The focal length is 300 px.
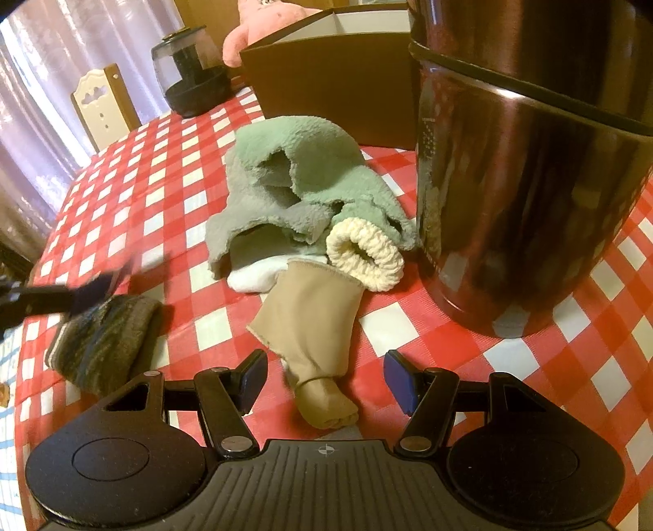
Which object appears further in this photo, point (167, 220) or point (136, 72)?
point (136, 72)

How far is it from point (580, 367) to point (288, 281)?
18.9 centimetres

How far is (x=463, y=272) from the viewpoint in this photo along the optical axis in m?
0.133

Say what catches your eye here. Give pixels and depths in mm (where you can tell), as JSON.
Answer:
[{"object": "cream knitted cuff", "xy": [363, 253]}, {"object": "striped knitted sock", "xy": [104, 341], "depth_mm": 191}, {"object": "white cloth", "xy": [257, 273], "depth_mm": 211}, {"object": "chair", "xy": [104, 104], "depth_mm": 699}, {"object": "tan sock", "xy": [312, 326], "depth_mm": 159}, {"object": "tall dark-brown metal canister", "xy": [526, 171], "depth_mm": 74}]

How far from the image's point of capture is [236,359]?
19.1 centimetres

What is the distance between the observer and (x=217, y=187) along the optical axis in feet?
1.003

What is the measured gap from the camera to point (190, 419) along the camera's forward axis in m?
0.163

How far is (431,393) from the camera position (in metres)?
0.078

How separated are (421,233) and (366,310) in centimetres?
6.0

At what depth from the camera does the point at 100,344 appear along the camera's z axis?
18.9cm

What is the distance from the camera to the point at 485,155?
81 millimetres

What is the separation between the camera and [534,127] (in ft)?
0.199

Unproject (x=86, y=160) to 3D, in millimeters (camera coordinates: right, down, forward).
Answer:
(-1221, -628, 1115)

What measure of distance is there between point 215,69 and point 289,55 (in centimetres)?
30.6

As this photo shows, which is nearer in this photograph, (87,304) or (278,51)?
(87,304)

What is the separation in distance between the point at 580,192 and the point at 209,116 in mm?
520

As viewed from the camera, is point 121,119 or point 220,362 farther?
point 121,119

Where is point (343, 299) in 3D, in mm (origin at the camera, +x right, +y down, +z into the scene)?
(10, 9, 168)
